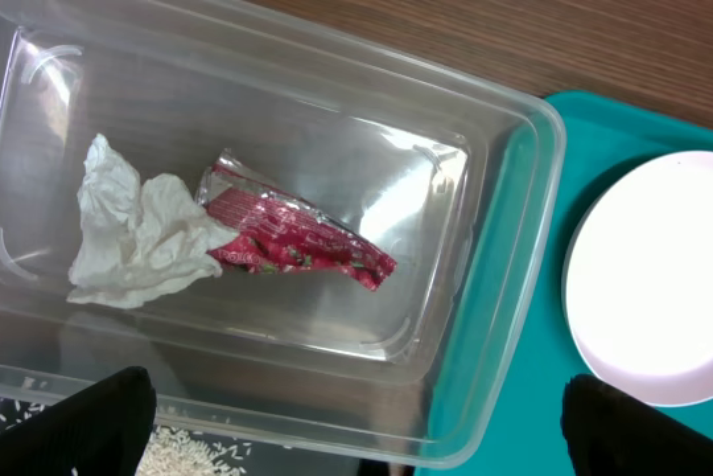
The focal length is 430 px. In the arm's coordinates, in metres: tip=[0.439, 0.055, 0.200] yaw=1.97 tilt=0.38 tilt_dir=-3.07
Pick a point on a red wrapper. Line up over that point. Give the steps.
Red wrapper: at (293, 239)
Spot straight below the gripper: (323, 268)
Offset right in the image: about -0.017 m
Offset up in the image: about 0.018 m
Image right, in the arm's axes = (cos(yaw), sin(yaw)) = (cos(1.97), sin(1.97)) = (-0.389, 0.921)
Image up, in the arm's axes = (-sin(yaw), cos(yaw)) = (-0.921, -0.389)
Move = offset right * image right + offset up * image up = -0.017 * (-0.389, 0.921) + 0.018 * (-0.921, -0.389) = (-0.010, -0.023) m
New position = tip + move = (0.439, 0.055) + (-0.010, -0.023) = (0.429, 0.032) m
Length of the move = sqrt((-0.010)^2 + (-0.023)^2) = 0.025 m
Lined up already (within 0.02 m)? 0.025 >= 0.02, so no
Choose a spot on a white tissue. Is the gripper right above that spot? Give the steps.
White tissue: at (152, 233)
Spot straight below the gripper: (323, 268)
Offset right in the image: about -0.096 m
Offset up in the image: about 0.023 m
Image right, in the arm's axes = (cos(yaw), sin(yaw)) = (cos(1.97), sin(1.97)) = (-0.389, 0.921)
Image up, in the arm's axes = (-sin(yaw), cos(yaw)) = (-0.921, -0.389)
Move = offset right * image right + offset up * image up = -0.096 * (-0.389, 0.921) + 0.023 * (-0.921, -0.389) = (0.016, -0.097) m
New position = tip + move = (0.439, 0.055) + (0.016, -0.097) = (0.455, -0.042) m
Length of the move = sqrt(0.016^2 + (-0.097)^2) = 0.098 m
Lined up (within 0.02 m)? 0.098 >= 0.02, so no
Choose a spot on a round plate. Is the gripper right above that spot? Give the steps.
Round plate: at (674, 259)
Spot straight below the gripper: (323, 268)
Offset right in the image: about 0.262 m
Offset up in the image: about -0.001 m
Image right, in the arm's axes = (cos(yaw), sin(yaw)) = (cos(1.97), sin(1.97)) = (-0.389, 0.921)
Image up, in the arm's axes = (-sin(yaw), cos(yaw)) = (-0.921, -0.389)
Move = offset right * image right + offset up * image up = 0.262 * (-0.389, 0.921) + (-0.001) * (-0.921, -0.389) = (-0.101, 0.242) m
New position = tip + move = (0.439, 0.055) + (-0.101, 0.242) = (0.338, 0.297) m
Length of the move = sqrt((-0.101)^2 + 0.242^2) = 0.262 m
Lined up (within 0.02 m)? 0.262 >= 0.02, so no
